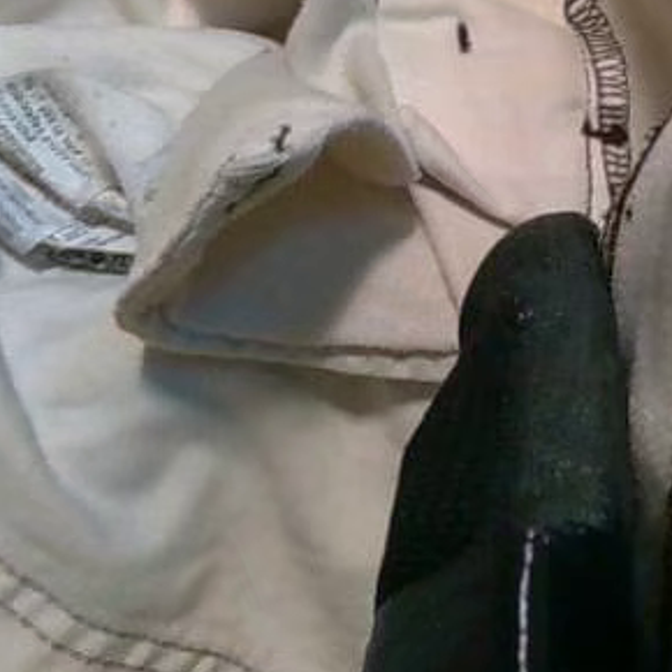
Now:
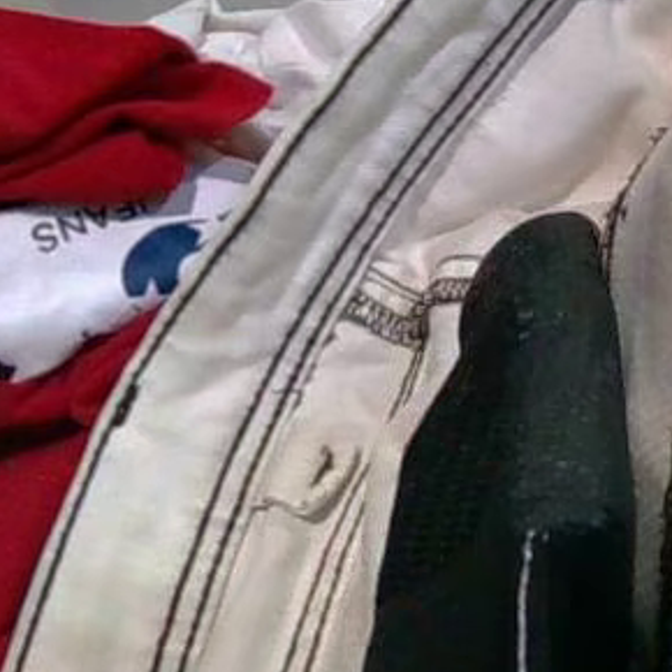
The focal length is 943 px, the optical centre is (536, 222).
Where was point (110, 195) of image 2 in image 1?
out of view
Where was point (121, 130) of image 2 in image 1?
out of view
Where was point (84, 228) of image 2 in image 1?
out of view
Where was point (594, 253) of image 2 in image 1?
on the gripper
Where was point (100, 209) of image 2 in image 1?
out of view
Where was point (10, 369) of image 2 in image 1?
out of view
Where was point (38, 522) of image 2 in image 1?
out of view
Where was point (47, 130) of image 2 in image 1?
out of view
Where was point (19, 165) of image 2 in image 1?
out of view
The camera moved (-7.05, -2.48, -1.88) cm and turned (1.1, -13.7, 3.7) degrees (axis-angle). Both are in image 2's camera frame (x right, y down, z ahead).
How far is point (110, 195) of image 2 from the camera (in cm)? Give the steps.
Match in image 1: out of view, so can't triangulate
Estimated depth ≈ 26.4 cm
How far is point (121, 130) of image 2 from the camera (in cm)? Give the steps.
Match in image 1: out of view, so can't triangulate
Estimated depth ≈ 26.6 cm
